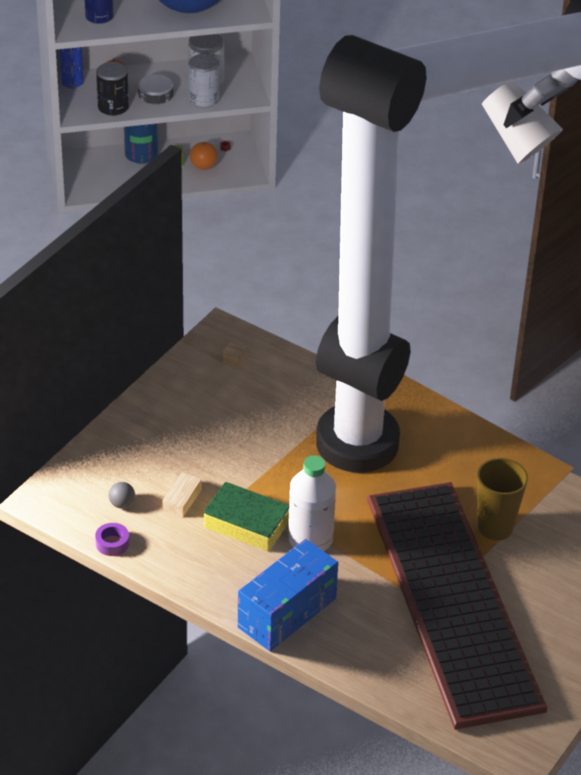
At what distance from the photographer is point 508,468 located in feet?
9.79

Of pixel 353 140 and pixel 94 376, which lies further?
pixel 94 376

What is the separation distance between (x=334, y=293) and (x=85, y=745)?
145.0 centimetres

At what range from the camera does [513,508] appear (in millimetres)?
2961

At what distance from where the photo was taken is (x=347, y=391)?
9.942ft

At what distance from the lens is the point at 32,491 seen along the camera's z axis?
3057mm

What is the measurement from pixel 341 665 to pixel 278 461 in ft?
1.32

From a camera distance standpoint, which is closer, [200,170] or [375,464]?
[375,464]

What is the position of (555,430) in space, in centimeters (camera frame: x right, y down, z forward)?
(58.3, 9.4, 454.3)

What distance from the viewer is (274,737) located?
12.826 feet

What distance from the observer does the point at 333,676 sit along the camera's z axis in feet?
9.24

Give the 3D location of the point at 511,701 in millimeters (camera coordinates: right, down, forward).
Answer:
(296, 422, 2774)

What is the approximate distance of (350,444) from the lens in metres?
3.10

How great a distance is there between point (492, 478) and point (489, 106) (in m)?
0.60

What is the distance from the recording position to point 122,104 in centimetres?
491.1

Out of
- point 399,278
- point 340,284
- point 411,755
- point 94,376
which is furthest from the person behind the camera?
point 399,278

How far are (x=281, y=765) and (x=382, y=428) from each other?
1.00 m
